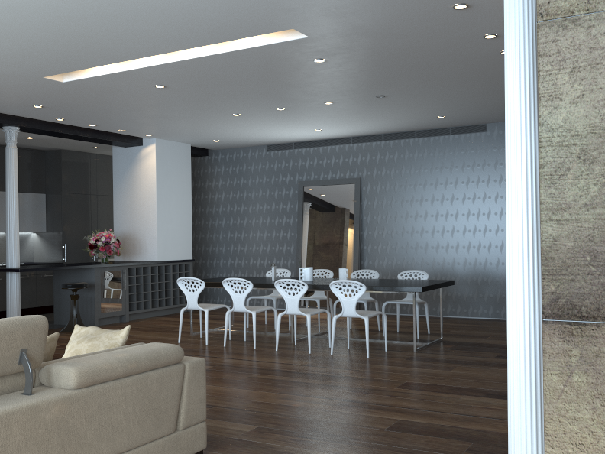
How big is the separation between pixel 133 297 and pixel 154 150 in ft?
8.13

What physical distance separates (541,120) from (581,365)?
0.82 meters

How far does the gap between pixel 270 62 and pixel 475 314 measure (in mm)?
5749

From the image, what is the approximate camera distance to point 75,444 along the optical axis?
314 cm

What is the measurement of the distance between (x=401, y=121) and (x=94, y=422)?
7.76 metres

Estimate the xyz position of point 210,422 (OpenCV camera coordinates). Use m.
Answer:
(-0.65, 1.38, 4.76)

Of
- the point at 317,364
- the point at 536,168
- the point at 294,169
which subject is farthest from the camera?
the point at 294,169

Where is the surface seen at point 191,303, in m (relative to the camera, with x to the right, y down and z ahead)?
(-1.38, 0.95, 8.37)

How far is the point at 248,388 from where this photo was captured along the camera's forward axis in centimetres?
581

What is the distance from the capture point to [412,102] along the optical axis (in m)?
8.71

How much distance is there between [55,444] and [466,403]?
3217 mm

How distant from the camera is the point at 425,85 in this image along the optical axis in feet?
25.3

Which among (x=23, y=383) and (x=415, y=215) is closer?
(x=23, y=383)

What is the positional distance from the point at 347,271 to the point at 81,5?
182 inches

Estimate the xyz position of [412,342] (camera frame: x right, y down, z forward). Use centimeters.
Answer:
(132, 138, 808)

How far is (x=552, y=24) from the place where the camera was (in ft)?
7.47

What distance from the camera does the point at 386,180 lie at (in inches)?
443

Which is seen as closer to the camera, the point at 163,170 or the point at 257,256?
the point at 163,170

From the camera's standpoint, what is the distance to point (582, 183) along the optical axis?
223 centimetres

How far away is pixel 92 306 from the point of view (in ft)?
33.3

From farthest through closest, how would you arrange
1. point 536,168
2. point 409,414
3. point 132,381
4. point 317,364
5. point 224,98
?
point 224,98
point 317,364
point 409,414
point 132,381
point 536,168

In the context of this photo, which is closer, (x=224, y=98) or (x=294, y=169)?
(x=224, y=98)

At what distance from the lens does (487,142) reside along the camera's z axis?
10.4 m
